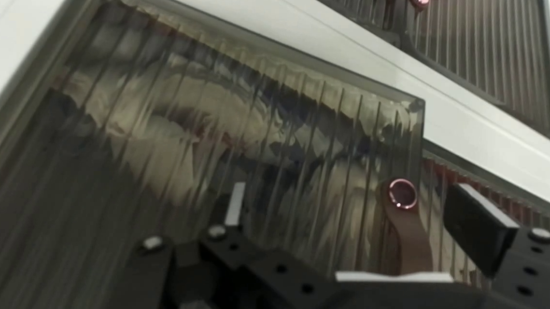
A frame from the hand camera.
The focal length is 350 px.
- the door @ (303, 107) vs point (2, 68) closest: point (2, 68)
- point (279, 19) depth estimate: 9.0 inches
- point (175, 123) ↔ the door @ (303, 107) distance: 3.0 inches
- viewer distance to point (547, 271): 3.5 inches
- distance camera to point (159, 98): 7.5 inches
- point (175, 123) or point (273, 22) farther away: point (273, 22)
